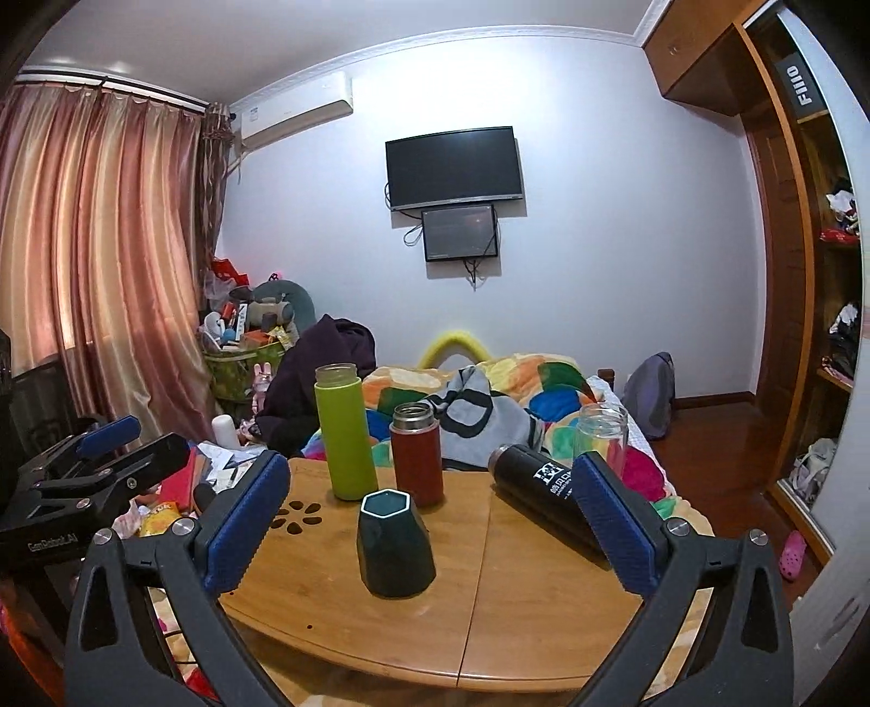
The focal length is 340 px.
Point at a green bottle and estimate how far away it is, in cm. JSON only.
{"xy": [342, 421], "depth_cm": 40.3}
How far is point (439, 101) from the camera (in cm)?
156.0
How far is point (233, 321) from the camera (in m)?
1.891
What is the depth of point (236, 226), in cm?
203.4
